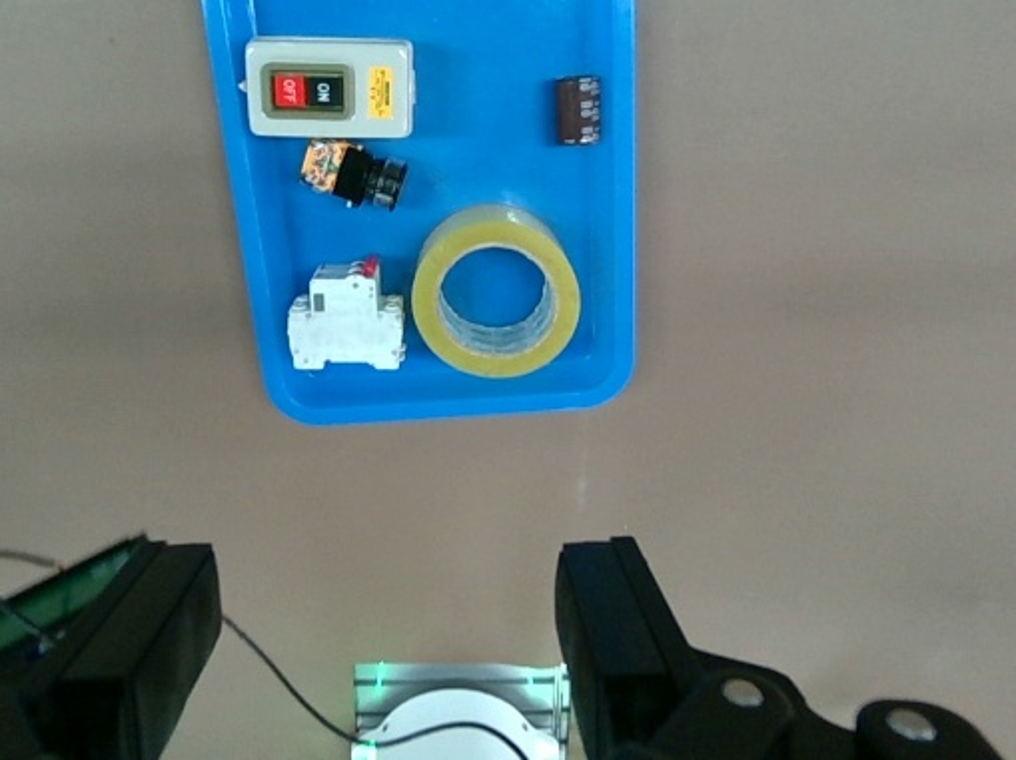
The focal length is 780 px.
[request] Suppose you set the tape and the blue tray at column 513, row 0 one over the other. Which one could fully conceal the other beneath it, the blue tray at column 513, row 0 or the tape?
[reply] the blue tray
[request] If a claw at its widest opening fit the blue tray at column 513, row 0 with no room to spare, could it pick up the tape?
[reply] yes
